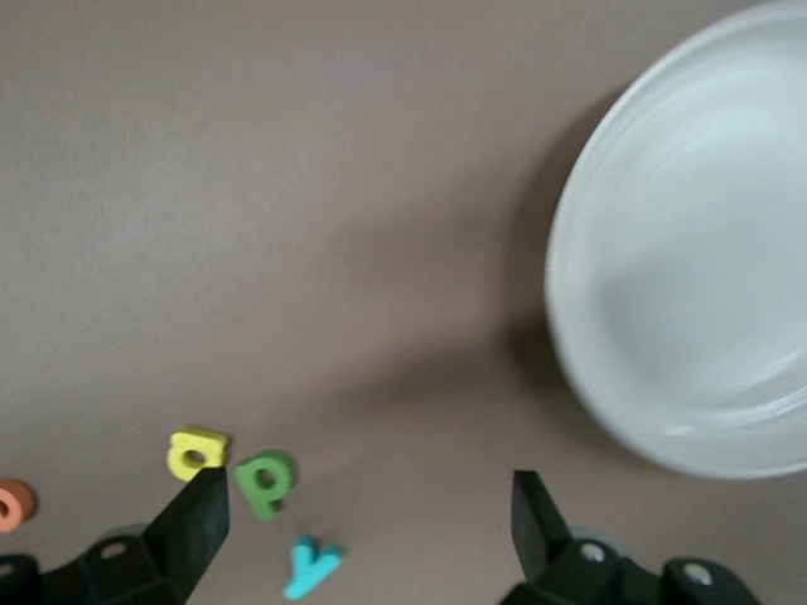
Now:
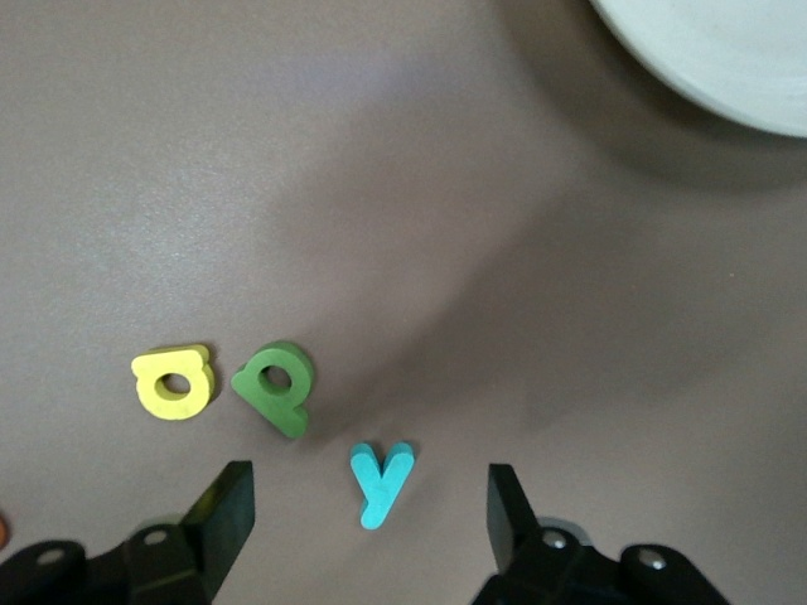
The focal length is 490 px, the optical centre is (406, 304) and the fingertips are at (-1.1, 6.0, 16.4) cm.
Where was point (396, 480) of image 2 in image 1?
[322, 572]
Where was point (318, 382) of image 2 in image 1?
[292, 489]
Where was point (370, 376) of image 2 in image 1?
[329, 495]
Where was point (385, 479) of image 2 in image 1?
[314, 568]
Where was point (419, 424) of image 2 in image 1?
[352, 535]
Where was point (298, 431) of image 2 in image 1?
[266, 518]
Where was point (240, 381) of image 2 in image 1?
[240, 472]
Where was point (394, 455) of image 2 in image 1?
[327, 554]
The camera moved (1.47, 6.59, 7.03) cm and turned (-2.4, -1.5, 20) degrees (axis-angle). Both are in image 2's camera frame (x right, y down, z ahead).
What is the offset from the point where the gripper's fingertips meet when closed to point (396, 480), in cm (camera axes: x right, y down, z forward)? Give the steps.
Match in image 1: (322, 572)
Lens distortion: small
Corrected for the turn = (322, 572) rotated by (2.4, 1.5, -20) degrees = (427, 556)
Shift in y = 556 - 480 = 76 px
Pixels from centre = 556 - 304 = 252 px
Depth = (focal length * move down - pixels from centre * move ahead) / shift = (490 * 6.59 - 252 * 7.03) / 76 = (3229.1 - 1771.56) / 76 = 1457.54 / 76 = 19.2 cm
Right of the camera = (x - centre x) * depth / focal length = (396 - 406) * 19.2 / 490 = -0.4 cm
Down from the camera = (y - centre y) * depth / focal length = (480 - 304) * 19.2 / 490 = 6.9 cm
Offset = (right, down, depth) - fingertips = (-0.4, 6.9, 19.2) - (-1.1, 6.0, 16.4) = (0.7, 0.9, 2.8) cm
Between the fingers? no
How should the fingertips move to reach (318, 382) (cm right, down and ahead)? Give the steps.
Match in image 1: (292, 489)
Lens distortion: small
Corrected for the turn = (292, 489) rotated by (2.4, 1.5, -20) degrees = (372, 491)
Shift in y = 491 - 382 = 109 px
Pixels from centre = 491 - 304 = 187 px
Depth = (focal length * move down - pixels from centre * move ahead) / shift = (490 * 6.59 - 187 * 7.03) / 109 = (3229.1 - 1314.61) / 109 = 1914.49 / 109 = 17.6 cm
Right of the camera = (x - centre x) * depth / focal length = (318 - 406) * 17.6 / 490 = -3.2 cm
Down from the camera = (y - centre y) * depth / focal length = (382 - 304) * 17.6 / 490 = 2.8 cm
Offset = (right, down, depth) - fingertips = (-3.2, 2.8, 17.6) - (-1.1, 6.0, 16.4) = (-2.1, -3.2, 1.2) cm
Between the fingers? no
